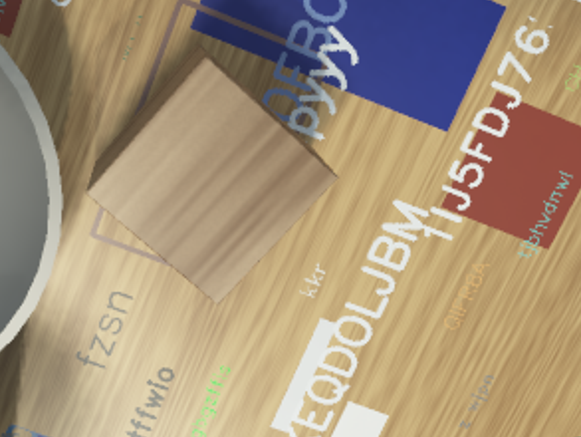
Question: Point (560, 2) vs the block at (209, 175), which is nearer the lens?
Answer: The block at (209, 175).

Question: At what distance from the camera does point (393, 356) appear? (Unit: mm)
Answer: Roughly 278 mm.

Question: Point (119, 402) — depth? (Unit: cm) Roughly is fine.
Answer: Roughly 27 cm.

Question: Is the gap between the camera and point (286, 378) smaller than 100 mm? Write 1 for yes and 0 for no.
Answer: 0

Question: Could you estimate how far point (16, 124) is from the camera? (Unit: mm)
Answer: Roughly 230 mm.

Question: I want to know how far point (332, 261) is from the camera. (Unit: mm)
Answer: Roughly 269 mm.

